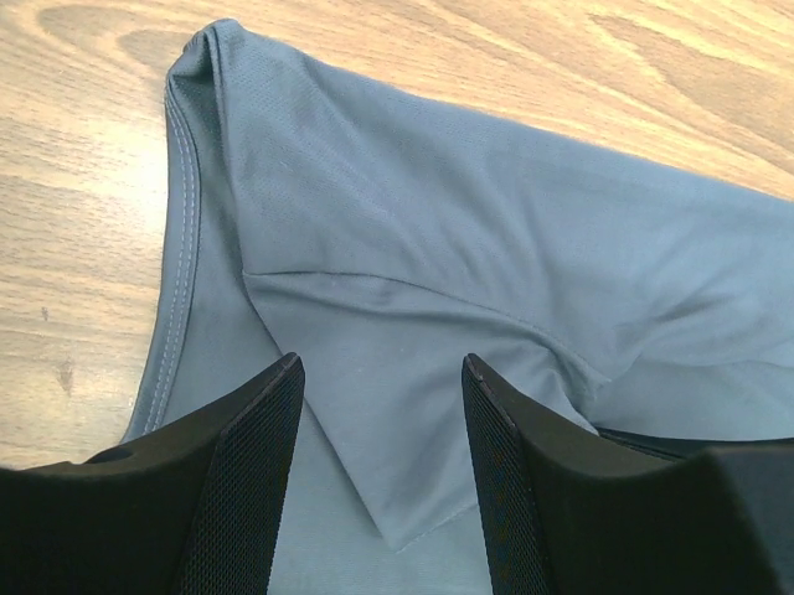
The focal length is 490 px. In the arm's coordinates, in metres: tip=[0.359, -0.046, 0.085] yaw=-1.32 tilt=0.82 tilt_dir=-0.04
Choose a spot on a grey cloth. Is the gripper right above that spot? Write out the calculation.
Grey cloth: at (374, 229)
Spot straight below the gripper: (341, 332)
Error right in the picture ~ 0.015 m
Error up in the picture ~ 0.045 m
Picture right, in the arm's axes = (cos(yaw), sin(yaw)) = (cos(-1.32), sin(-1.32)) = (0.248, -0.969)
Picture up, in the arm's axes = (-sin(yaw), cos(yaw)) = (0.969, 0.248)
Move = error right * picture right + error up * picture up = 0.015 * (0.248, -0.969) + 0.045 * (0.969, 0.248) = (0.047, -0.003) m
New position = tip + move = (0.359, -0.046) + (0.047, -0.003) = (0.406, -0.049) m
Distance to move = sqrt(0.047**2 + (-0.003)**2) = 0.047 m
Lined up (within 0.02 m)? 0.047 >= 0.02, so no
